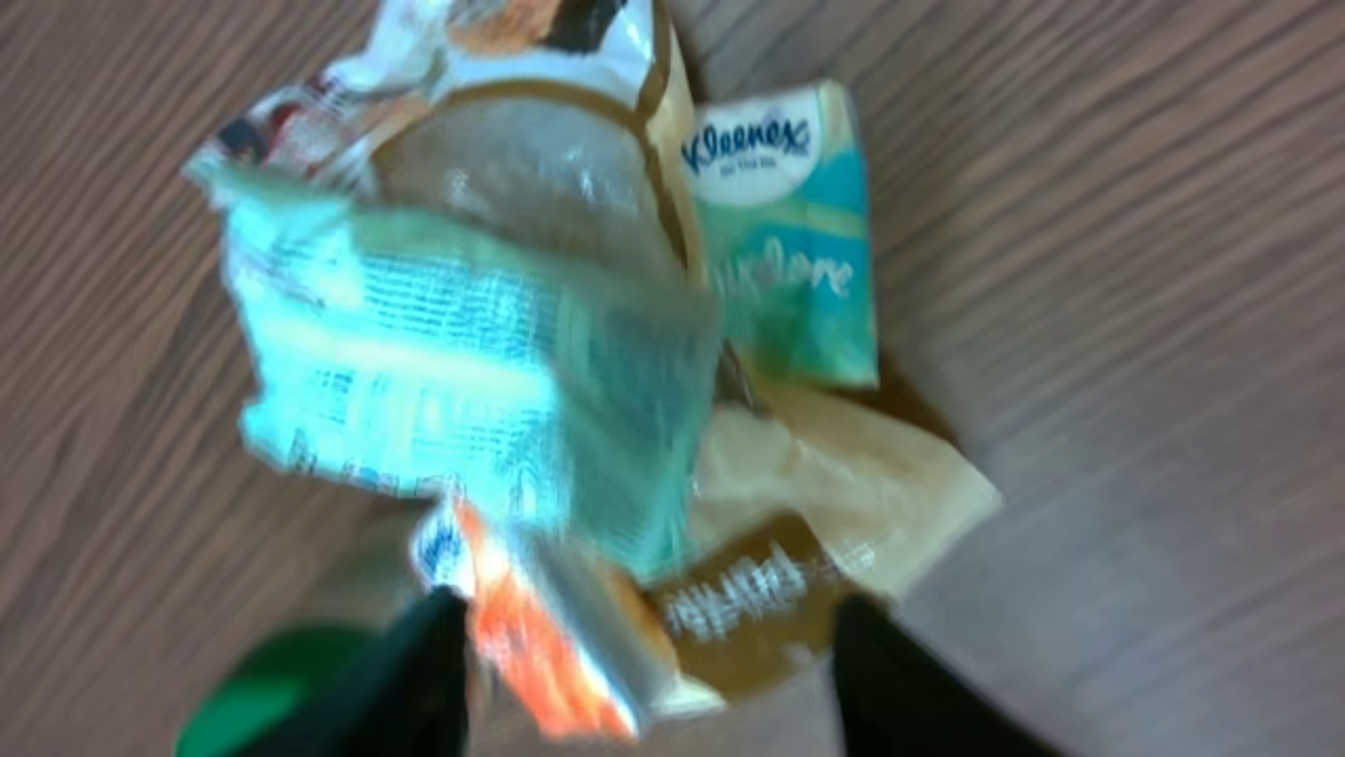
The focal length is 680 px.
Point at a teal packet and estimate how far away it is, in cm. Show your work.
Pixel: (772, 158)
Endpoints: (761, 97), (814, 384)
Size in the image = sqrt((814 - 761)**2 + (384 - 97)**2) = 292 px
Actual size ~ 7.0 cm
Distance = focal length * actual size / size in the image = 680 * 7.0 / 292 = 16.3 cm
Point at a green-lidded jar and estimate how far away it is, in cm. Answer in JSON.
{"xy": [358, 600], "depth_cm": 18.9}
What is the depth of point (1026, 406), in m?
0.202
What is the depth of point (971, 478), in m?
0.186
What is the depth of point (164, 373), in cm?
22.4
